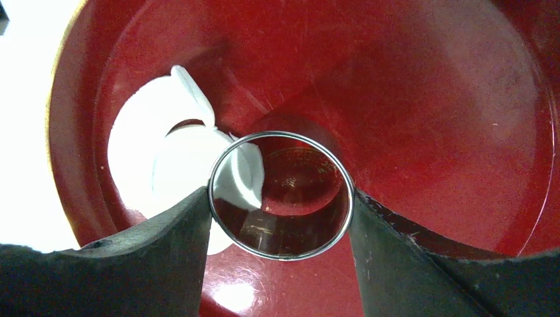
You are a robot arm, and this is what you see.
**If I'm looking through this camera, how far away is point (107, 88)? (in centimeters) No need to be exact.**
16

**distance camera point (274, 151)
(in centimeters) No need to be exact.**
17

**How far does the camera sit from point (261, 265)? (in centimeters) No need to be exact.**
20

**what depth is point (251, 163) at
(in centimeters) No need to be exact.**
16

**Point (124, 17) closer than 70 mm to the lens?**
nope

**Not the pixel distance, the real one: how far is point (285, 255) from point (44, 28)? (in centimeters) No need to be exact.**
19

